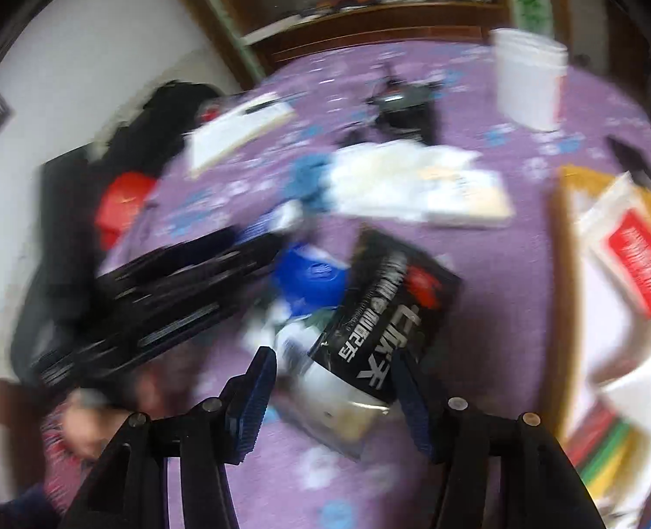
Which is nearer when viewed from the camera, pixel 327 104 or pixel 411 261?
pixel 411 261

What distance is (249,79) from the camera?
137.0 cm

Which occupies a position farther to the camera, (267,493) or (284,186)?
(284,186)

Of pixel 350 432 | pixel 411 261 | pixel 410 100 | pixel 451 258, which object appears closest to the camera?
pixel 350 432

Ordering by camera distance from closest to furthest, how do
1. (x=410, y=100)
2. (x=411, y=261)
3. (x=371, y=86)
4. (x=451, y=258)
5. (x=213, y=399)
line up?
1. (x=213, y=399)
2. (x=411, y=261)
3. (x=451, y=258)
4. (x=410, y=100)
5. (x=371, y=86)

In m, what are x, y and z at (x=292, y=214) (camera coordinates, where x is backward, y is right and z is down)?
(-0.185, -0.023, -0.035)

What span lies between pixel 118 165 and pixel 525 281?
56.14 inches

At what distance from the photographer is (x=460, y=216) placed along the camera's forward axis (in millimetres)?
163

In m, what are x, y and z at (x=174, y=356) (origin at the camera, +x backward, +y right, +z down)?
(-0.202, -0.136, 0.080)

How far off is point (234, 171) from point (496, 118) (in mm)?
335

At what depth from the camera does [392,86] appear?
206mm

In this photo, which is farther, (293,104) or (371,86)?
(293,104)

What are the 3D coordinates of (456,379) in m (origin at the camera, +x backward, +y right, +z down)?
(-0.126, 0.073, 0.063)

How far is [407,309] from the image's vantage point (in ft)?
0.415

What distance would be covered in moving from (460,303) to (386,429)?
87mm

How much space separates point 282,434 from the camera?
141 mm

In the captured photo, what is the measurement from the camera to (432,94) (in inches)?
7.48

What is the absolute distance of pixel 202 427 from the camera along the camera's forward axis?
62mm

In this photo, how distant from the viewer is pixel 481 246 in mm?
161

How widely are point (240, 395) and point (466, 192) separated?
17.6 cm

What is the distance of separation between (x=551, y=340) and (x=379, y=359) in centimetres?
10.8

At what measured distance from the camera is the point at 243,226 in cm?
25.9

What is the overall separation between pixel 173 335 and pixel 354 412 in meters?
0.093
